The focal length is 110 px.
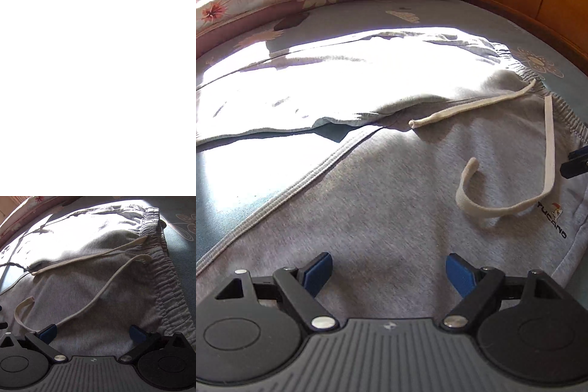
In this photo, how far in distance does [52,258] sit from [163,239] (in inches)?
9.37

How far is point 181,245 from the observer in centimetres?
15.9

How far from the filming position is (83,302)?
169 millimetres

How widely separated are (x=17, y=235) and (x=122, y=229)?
0.823 metres

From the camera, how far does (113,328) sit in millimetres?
141

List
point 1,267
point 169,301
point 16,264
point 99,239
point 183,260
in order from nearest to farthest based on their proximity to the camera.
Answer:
point 169,301
point 183,260
point 99,239
point 16,264
point 1,267

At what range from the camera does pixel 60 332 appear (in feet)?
0.526

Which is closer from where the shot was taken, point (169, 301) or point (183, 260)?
point (169, 301)

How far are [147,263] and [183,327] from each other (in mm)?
99

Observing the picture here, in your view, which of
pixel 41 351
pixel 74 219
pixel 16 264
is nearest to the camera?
pixel 41 351

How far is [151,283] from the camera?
0.465 feet

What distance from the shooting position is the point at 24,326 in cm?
18.2

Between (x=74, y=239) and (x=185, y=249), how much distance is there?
251mm

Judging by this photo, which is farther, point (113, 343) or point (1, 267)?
point (1, 267)

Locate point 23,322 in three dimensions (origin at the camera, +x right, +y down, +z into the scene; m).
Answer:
(-0.162, 0.060, 0.201)

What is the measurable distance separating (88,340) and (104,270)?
106 mm

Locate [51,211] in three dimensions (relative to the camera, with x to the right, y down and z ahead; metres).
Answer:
(-0.294, -0.546, 0.540)

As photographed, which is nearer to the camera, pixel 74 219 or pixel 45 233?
pixel 74 219

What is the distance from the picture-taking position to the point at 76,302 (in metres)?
0.173

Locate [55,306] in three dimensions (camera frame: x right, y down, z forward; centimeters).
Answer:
(-7.3, 2.0, 18.4)

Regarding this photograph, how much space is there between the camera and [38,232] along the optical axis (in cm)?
40.4

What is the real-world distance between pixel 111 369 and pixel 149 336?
2.13 inches

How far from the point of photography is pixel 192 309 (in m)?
0.114
